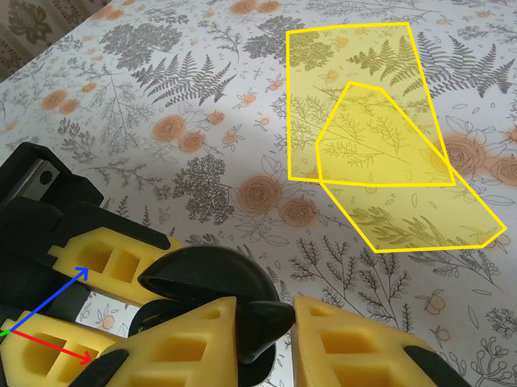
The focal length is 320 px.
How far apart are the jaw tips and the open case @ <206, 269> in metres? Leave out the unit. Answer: 0.022
